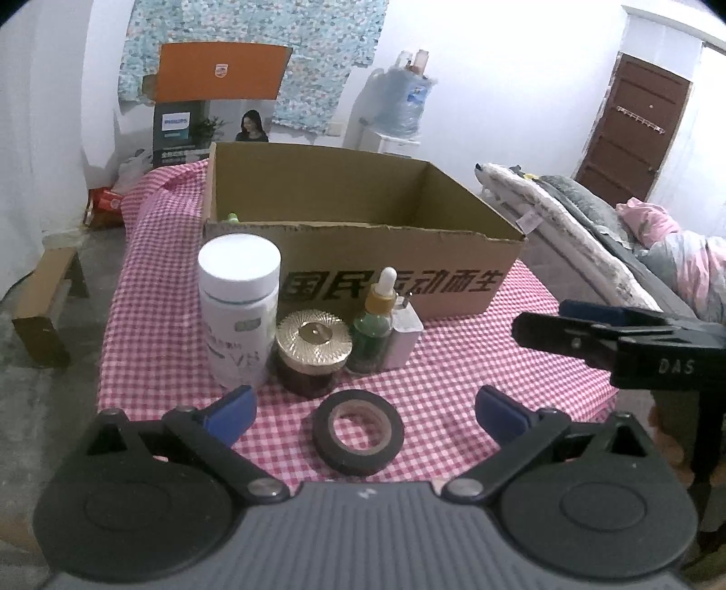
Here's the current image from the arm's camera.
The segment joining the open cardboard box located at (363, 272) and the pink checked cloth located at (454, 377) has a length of 130 mm.
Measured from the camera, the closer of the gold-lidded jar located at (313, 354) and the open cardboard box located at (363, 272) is the gold-lidded jar.
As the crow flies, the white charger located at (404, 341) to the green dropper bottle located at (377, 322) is 38 mm.
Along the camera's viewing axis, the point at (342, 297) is 289 mm out.
